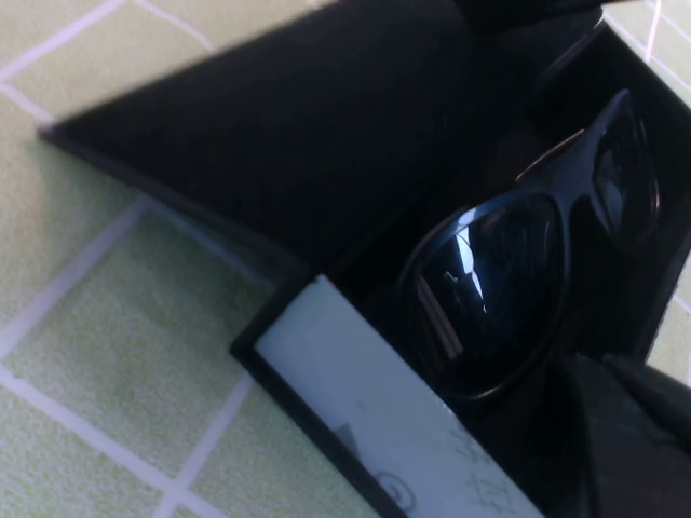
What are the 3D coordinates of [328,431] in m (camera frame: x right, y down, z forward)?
(-0.003, 0.033, 0.131)

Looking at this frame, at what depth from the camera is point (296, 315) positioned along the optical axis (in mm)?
121

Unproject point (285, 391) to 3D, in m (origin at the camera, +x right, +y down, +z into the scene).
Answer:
(-0.011, 0.025, 0.131)

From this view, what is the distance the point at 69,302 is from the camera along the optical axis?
12.2 centimetres

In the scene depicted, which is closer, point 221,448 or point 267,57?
point 221,448

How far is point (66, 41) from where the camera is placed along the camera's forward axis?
0.489 ft

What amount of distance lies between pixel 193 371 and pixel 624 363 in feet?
0.255

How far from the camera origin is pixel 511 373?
13.5 cm

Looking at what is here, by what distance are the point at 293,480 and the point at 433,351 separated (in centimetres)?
3.7

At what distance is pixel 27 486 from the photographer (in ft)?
0.347

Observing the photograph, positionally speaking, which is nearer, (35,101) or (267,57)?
(35,101)

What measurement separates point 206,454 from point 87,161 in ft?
0.210

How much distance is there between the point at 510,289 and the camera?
0.453 ft

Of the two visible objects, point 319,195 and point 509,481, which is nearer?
point 509,481

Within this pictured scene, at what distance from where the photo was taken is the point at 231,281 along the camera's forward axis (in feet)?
0.461

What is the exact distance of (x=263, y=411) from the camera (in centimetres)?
13.0

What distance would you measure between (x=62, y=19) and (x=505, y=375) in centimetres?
12.7
